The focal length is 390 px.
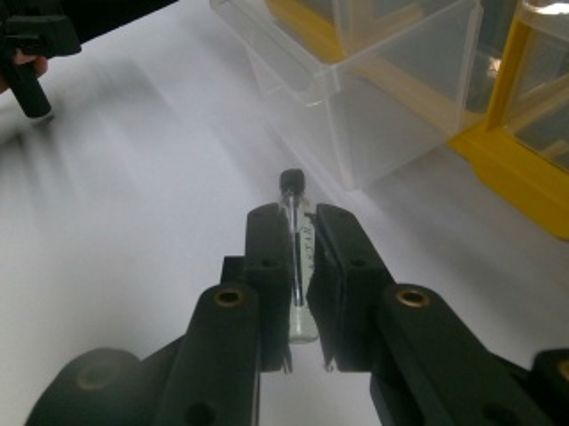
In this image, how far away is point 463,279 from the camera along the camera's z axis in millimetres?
193

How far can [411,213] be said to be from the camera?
0.22 metres

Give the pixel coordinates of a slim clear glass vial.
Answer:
[296, 258]

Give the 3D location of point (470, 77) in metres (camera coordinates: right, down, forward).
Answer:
(0.085, -0.063, 0.182)

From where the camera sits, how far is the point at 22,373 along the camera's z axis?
209mm

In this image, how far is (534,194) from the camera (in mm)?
190

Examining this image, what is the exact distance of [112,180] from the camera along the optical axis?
290 mm

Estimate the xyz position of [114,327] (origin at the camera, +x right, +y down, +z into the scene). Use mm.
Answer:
(-97, 66, 215)

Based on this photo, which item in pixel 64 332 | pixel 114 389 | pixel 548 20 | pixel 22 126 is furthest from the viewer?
pixel 22 126

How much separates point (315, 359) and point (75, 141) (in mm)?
282

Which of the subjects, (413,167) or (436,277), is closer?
(436,277)

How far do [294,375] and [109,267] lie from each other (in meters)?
0.14

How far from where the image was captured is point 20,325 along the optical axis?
0.23 metres

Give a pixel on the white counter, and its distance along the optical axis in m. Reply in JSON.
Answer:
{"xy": [118, 267], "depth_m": 0.240}

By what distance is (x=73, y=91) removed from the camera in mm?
384

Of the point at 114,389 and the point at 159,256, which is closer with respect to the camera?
the point at 114,389

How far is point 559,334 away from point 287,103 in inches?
6.81

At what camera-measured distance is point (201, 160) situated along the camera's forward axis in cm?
28.2

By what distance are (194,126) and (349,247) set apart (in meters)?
0.26
